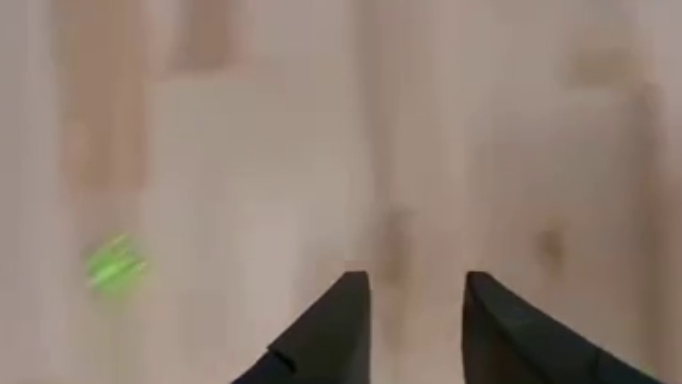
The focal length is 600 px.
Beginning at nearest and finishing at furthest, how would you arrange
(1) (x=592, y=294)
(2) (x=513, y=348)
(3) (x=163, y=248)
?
1. (2) (x=513, y=348)
2. (1) (x=592, y=294)
3. (3) (x=163, y=248)

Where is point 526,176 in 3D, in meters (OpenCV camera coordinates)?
(0.078, -0.007, 0.249)

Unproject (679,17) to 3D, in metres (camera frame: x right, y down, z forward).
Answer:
(0.143, -0.073, 0.246)

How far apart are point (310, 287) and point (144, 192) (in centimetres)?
8.4

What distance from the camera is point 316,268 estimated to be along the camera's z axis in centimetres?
25.7

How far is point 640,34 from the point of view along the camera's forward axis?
0.810ft

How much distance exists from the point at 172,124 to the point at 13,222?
84 millimetres

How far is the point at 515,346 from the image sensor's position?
76mm

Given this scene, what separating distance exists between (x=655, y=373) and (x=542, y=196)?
3.43 inches

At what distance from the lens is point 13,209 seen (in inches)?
10.71

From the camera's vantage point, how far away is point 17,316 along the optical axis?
0.270m

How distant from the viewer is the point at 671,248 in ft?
0.792

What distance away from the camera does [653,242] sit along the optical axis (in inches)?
9.54

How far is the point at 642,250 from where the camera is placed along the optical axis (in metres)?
0.243

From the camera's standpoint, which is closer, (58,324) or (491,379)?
(491,379)

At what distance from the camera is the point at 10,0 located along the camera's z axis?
0.277m

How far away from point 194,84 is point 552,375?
0.228 meters

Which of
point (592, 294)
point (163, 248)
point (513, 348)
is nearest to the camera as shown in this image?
point (513, 348)

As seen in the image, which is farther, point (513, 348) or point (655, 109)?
point (655, 109)

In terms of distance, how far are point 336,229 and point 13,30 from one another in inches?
6.72

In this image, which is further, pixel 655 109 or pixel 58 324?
pixel 58 324

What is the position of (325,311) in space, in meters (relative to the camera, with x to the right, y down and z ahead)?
(-0.002, 0.017, 0.087)
